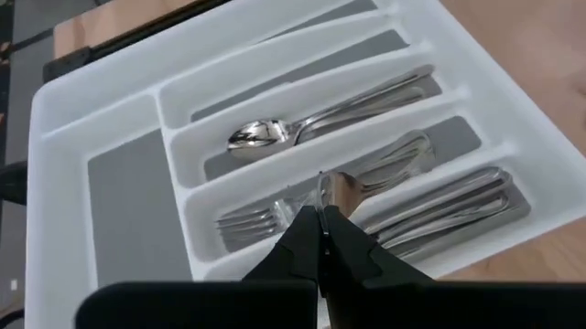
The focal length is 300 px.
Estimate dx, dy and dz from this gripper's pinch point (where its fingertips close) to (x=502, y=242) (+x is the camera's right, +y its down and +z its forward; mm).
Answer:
(115, 26, 68)

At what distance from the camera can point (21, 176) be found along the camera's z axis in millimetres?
289

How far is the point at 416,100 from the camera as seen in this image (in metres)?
0.27

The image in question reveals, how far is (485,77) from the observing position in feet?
0.75

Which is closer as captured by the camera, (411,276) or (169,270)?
(411,276)

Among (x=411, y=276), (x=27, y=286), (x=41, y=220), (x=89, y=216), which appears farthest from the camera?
(x=89, y=216)

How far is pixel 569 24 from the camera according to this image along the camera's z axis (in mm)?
277

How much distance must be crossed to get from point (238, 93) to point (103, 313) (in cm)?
29.6

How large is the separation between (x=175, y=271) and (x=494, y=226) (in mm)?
253

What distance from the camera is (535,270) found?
20.6cm

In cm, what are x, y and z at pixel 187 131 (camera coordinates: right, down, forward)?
(-9.5, -3.2, 26.1)

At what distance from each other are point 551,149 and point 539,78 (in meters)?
0.11

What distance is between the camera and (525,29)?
284 mm

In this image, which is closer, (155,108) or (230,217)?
(230,217)

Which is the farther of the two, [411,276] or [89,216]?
[89,216]

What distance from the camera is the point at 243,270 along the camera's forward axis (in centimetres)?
21.9

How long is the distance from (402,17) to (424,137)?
0.13 metres

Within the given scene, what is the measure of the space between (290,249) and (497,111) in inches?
9.16

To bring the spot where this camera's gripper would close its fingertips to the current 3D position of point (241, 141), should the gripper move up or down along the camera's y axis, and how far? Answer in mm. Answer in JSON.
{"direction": "up", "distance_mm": 41}

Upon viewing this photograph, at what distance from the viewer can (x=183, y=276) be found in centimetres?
24.8

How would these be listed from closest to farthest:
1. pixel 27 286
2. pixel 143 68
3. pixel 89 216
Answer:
pixel 27 286 < pixel 89 216 < pixel 143 68

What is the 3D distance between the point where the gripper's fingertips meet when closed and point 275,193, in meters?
0.14

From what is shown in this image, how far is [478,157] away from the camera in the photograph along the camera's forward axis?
8.94 inches

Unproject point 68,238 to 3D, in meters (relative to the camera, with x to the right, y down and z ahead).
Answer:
(-0.198, 0.063, 0.256)

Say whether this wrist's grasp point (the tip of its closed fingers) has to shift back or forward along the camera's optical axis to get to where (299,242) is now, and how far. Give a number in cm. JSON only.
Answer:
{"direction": "back", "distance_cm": 3.7}

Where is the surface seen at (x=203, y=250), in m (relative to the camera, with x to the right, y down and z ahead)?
(-0.068, 0.062, 0.218)

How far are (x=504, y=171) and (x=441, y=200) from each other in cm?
5.7
